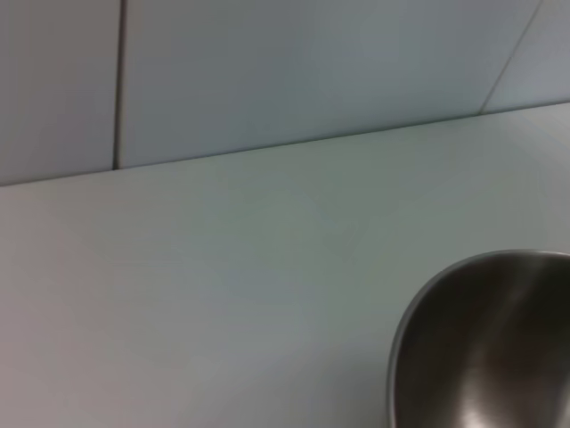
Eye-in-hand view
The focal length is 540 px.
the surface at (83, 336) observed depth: 27.8 centimetres.
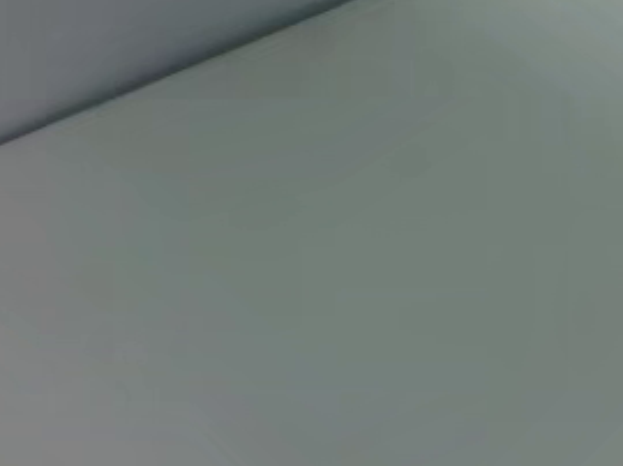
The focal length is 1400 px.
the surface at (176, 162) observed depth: 41.6 centimetres.
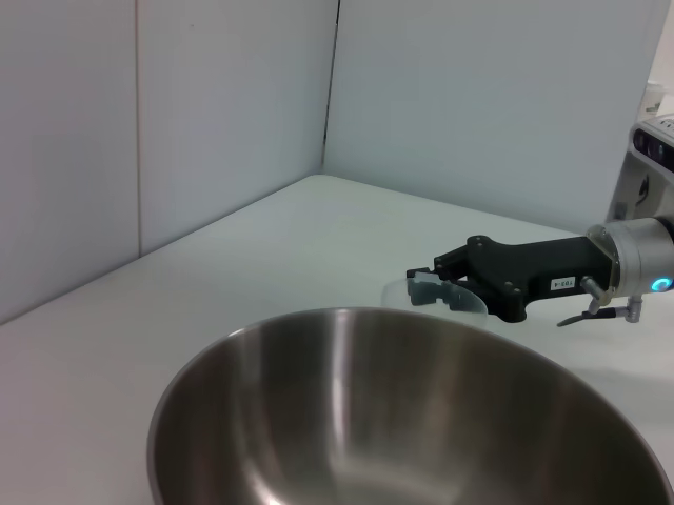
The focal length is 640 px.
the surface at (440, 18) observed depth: 81.5 centimetres.
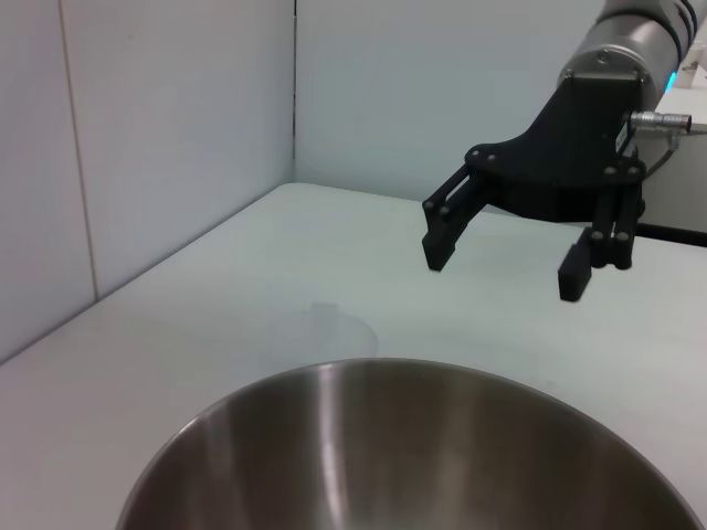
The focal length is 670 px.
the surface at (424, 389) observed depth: 35.3 centimetres.
